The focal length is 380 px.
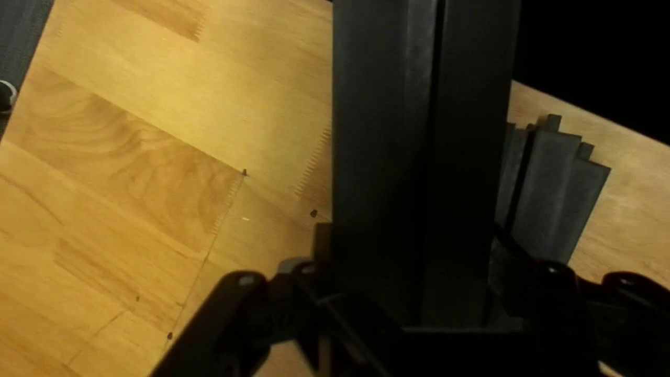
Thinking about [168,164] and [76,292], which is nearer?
[168,164]

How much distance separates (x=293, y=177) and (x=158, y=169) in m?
0.119

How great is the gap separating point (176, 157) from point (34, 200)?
0.148 meters

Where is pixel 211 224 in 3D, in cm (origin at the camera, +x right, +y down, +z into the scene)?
(-10.2, 2.8, 31.2)

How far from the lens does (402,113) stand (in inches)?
5.21

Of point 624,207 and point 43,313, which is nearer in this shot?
point 624,207

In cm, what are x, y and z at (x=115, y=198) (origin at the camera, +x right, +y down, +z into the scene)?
(-19.0, 0.7, 33.0)

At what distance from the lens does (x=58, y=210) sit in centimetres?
34.3

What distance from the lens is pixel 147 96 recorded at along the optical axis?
32.3 cm

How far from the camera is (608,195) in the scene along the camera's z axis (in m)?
0.254

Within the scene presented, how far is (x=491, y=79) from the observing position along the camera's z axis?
0.421 ft

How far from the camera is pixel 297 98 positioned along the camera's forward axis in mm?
296

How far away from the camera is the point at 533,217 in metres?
0.241

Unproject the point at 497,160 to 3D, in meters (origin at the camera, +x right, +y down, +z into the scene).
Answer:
(0.057, -0.011, 0.136)

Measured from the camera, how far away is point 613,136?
25.3 cm

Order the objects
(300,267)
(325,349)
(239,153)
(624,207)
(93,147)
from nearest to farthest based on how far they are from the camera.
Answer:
1. (325,349)
2. (300,267)
3. (624,207)
4. (239,153)
5. (93,147)

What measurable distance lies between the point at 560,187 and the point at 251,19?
254 millimetres

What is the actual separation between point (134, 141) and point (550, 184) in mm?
319

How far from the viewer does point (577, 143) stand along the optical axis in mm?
237

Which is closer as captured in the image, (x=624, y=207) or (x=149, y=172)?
(x=624, y=207)

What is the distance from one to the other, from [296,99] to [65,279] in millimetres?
263

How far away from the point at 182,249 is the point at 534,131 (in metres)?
0.278

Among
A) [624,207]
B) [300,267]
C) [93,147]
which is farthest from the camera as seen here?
[93,147]
